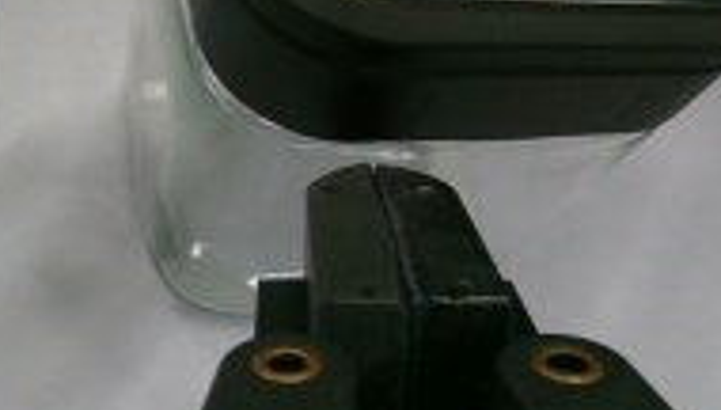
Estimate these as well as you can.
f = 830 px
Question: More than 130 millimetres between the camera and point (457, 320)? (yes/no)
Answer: no

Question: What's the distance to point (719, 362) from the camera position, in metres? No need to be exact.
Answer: 0.18

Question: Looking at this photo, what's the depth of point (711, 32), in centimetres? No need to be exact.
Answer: 11

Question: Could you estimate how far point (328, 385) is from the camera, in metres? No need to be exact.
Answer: 0.07

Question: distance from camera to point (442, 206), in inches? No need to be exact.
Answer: 4

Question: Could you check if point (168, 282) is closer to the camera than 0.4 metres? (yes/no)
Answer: yes

